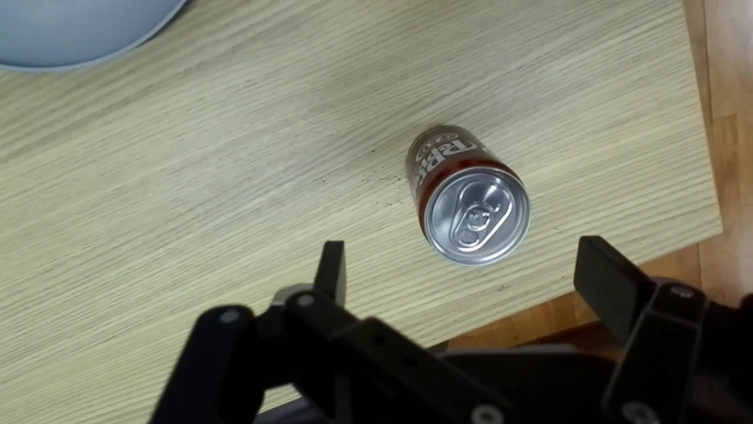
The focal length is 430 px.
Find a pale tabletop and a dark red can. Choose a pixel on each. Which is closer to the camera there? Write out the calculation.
Pale tabletop: at (235, 177), depth ~ 32.0 cm
Dark red can: at (455, 171), depth ~ 20.6 cm
Comparison: 20.6 < 32.0
Closer: dark red can
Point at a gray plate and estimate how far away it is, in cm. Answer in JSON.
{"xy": [76, 29], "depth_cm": 27.6}
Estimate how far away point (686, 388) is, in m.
0.078
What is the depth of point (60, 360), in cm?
37.6
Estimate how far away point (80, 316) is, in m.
0.361
